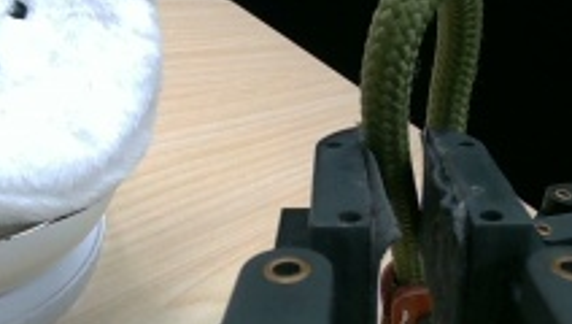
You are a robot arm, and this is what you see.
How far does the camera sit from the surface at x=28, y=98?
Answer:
The camera is 20.2 cm from the surface at x=28, y=98.
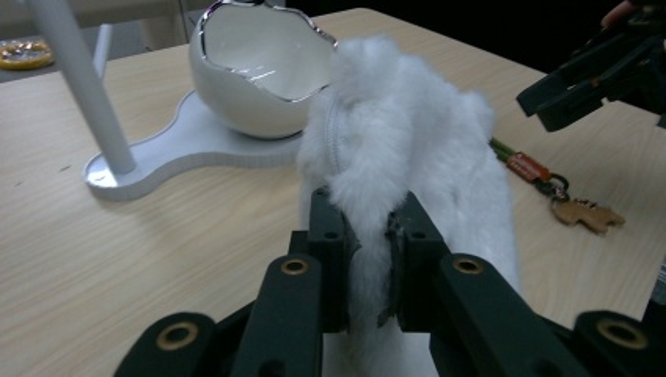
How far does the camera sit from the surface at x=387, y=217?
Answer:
The camera is 9.3 cm from the surface at x=387, y=217.
